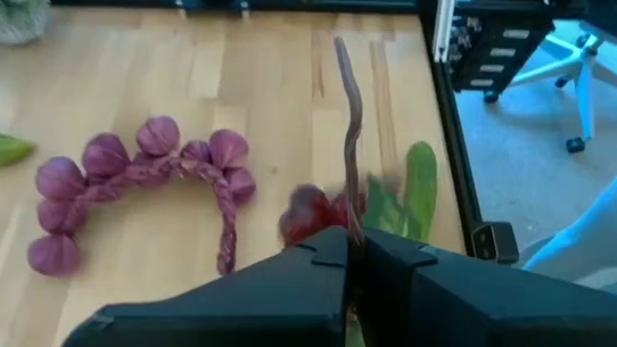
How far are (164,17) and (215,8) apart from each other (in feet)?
0.29

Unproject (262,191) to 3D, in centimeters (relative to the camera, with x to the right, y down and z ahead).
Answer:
(-6.1, 2.4, 48.4)

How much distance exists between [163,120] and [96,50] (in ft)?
0.86

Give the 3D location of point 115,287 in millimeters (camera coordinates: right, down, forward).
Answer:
(-221, 130, 416)

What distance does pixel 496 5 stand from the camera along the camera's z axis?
676 millimetres

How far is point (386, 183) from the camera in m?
0.50

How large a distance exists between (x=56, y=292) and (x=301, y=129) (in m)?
0.36

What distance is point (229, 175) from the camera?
1.440 ft

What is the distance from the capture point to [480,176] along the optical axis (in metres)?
1.52

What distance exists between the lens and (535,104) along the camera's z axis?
5.662 feet

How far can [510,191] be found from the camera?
1.49m

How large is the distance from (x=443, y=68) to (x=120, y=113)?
1.665ft

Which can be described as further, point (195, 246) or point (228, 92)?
point (228, 92)

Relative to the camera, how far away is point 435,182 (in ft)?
1.54

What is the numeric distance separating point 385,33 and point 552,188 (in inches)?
49.43

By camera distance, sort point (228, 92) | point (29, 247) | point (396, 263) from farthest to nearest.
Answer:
point (228, 92) > point (29, 247) > point (396, 263)

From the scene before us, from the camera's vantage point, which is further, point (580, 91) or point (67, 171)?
point (580, 91)

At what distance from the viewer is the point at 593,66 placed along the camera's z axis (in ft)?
5.44

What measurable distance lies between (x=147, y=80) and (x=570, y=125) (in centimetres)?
181.4

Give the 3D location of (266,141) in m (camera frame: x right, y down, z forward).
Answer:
(-0.059, -0.045, 0.522)

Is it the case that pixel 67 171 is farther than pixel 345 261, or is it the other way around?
pixel 67 171

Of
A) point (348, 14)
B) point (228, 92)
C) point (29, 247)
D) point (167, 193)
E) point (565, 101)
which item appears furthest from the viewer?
point (565, 101)

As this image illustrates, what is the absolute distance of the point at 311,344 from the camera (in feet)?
0.13
